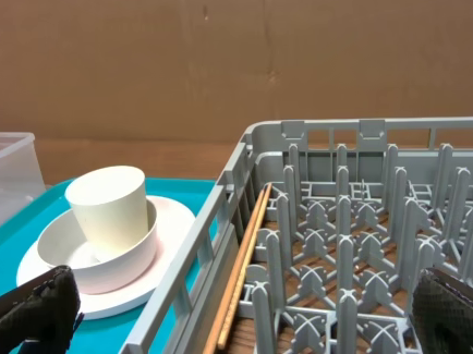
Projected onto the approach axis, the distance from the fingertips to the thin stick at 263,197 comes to 30 cm.
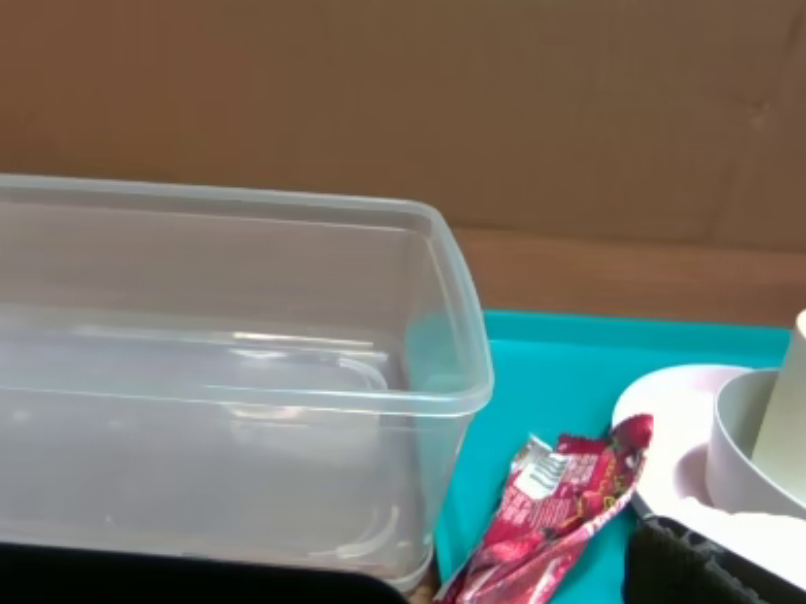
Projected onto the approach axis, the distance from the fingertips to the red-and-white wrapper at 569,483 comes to 16 cm.
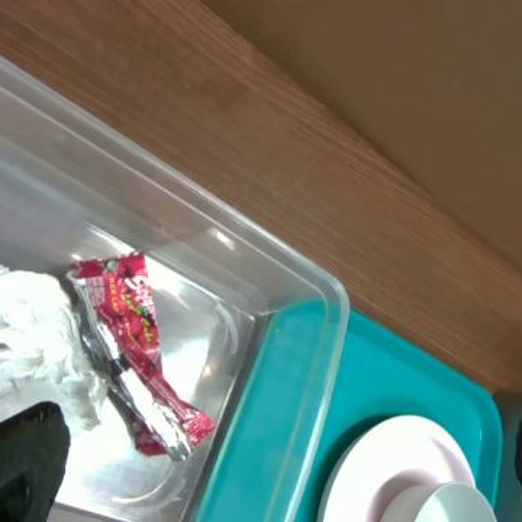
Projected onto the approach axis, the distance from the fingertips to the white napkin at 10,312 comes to 16 cm.
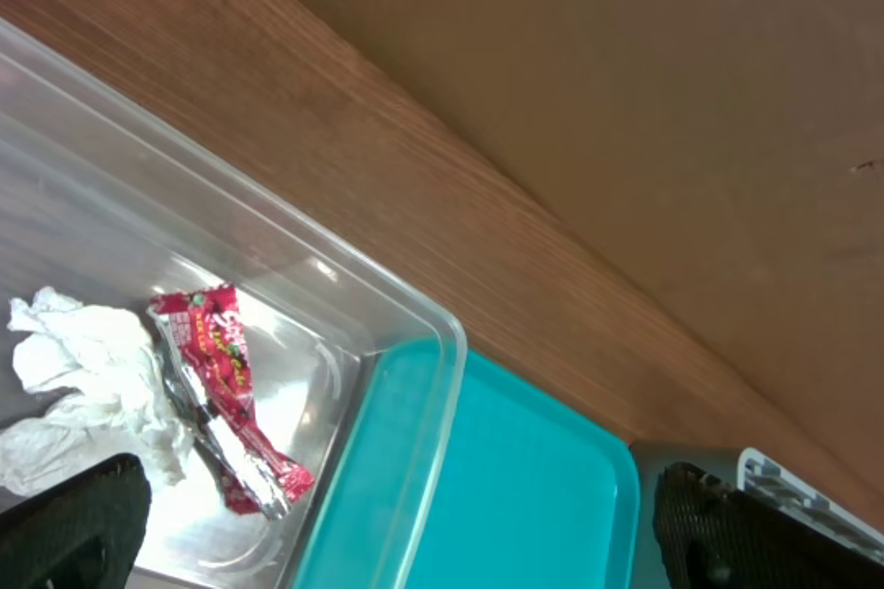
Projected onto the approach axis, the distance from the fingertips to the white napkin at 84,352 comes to 16 cm.
